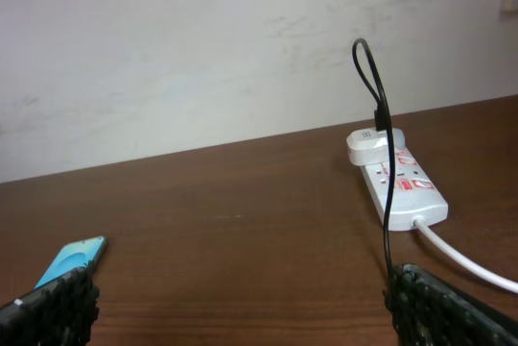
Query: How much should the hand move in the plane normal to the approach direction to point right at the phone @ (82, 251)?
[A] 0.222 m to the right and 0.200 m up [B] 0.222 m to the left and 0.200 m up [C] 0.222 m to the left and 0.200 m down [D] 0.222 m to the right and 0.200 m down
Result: C
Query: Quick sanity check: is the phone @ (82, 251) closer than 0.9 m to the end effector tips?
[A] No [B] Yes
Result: B
